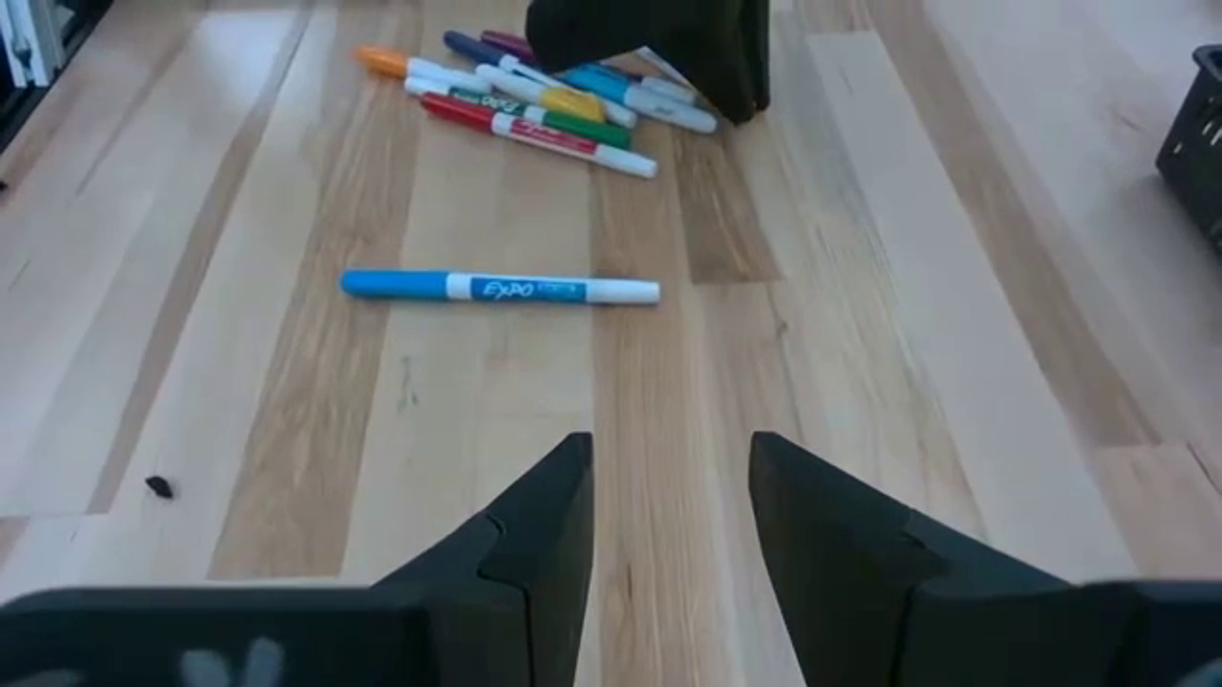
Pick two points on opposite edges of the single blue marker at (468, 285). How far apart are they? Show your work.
Physical size: about 13.6 cm
Opposite edges: (340, 283), (659, 290)
Apparent size = sqrt((659 - 340)^2 + (290 - 283)^2) = 319 px
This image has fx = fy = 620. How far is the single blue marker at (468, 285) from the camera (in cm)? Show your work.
Depth = focal length * physical size / apparent size = 620 * 13.6 / 319 = 26.4 cm
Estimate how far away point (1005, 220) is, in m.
0.282
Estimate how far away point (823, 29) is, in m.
0.369
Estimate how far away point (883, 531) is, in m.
0.068
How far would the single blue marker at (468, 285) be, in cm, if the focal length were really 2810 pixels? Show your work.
Depth = focal length * physical size / apparent size = 2810 * 13.6 / 319 = 119.8 cm
